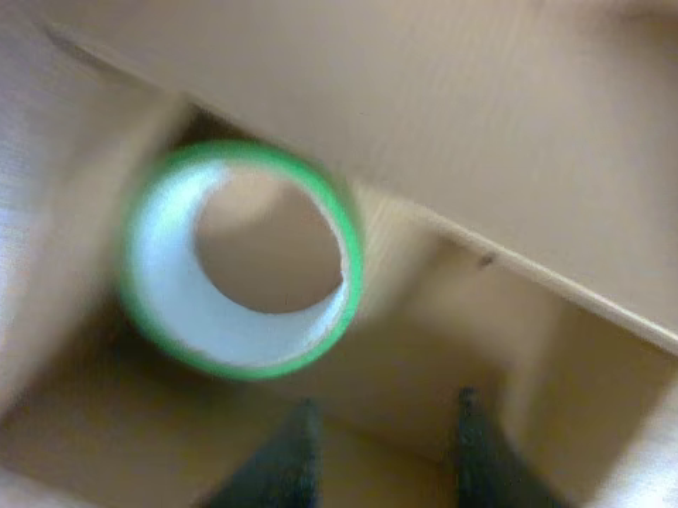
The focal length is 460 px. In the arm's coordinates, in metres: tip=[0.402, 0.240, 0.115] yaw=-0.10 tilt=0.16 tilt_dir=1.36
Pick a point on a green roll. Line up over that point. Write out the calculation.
Green roll: at (242, 343)
Going straight down, the gripper lands at: (384, 253)
Offset right in the image ~ -0.061 m
Offset up in the image ~ -0.032 m
Image right, in the arm's axes = (cos(yaw), sin(yaw)) = (cos(-0.10), sin(-0.10)) = (0.995, -0.100)
Image up, in the arm's axes = (-sin(yaw), cos(yaw)) = (0.100, 0.995)
Move = offset right * image right + offset up * image up = -0.061 * (0.995, -0.100) + (-0.032) * (0.100, 0.995) = (-0.064, -0.026) m
Goal = tip + move = (0.402, 0.240) + (-0.064, -0.026) = (0.338, 0.214) m
Length of the move = sqrt((-0.064)**2 + (-0.026)**2) = 0.069 m
Lined up to begin with (within 0.02 m)? 0.069 >= 0.02, so no
